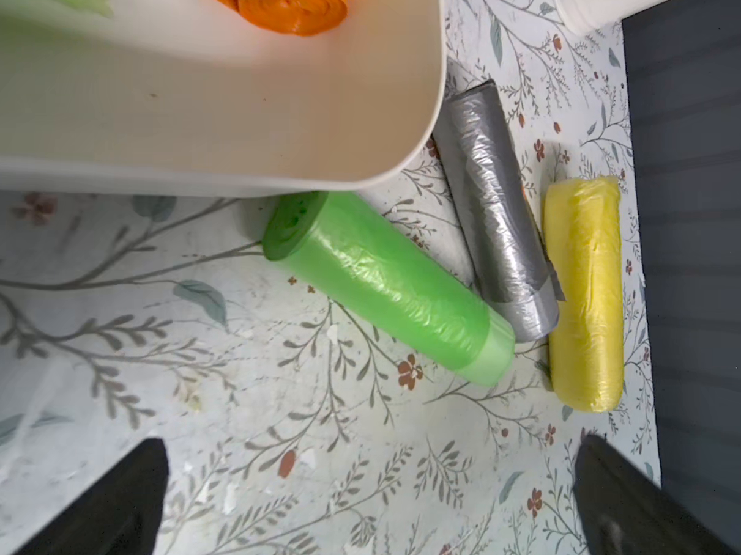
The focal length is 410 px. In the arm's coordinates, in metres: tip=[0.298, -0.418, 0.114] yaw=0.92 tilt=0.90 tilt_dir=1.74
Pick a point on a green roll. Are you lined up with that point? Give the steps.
Green roll: pixel (329, 236)
Where the gripper would land if lowered vertically: (219, 387)
Gap right in the picture: about 0.023 m
Gap up in the picture: about 0.054 m
Picture right, in the arm's axes = (cos(yaw), sin(yaw)) = (cos(0.92), sin(0.92)) = (0.606, 0.796)
Picture up, in the arm's axes = (-sin(yaw), cos(yaw)) = (-0.796, 0.606)
Move = gap right * picture right + gap up * picture up = 0.023 * (0.606, 0.796) + 0.054 * (-0.796, 0.606) = (-0.029, 0.051) m
Target = tip + move = (0.298, -0.418) + (-0.029, 0.051) = (0.269, -0.367) m
Distance to move = sqrt((-0.029)^2 + 0.051^2) = 0.059 m
Lined up (within 0.02 m)? 0.059 >= 0.02, so no
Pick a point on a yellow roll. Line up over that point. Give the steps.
Yellow roll: pixel (582, 219)
Where the gripper would land if lowered vertically: (219, 387)
Gap right in the picture: about 0.244 m
Gap up in the picture: about 0.081 m
Picture right, in the arm's axes = (cos(yaw), sin(yaw)) = (cos(0.92), sin(0.92)) = (0.606, 0.796)
Picture up, in the arm's axes = (-sin(yaw), cos(yaw)) = (-0.796, 0.606)
Move = gap right * picture right + gap up * picture up = 0.244 * (0.606, 0.796) + 0.081 * (-0.796, 0.606) = (0.083, 0.243) m
Target = tip + move = (0.298, -0.418) + (0.083, 0.243) = (0.381, -0.175) m
Distance to move = sqrt(0.083^2 + 0.243^2) = 0.257 m
Lined up already (within 0.02 m)? 0.257 >= 0.02, so no
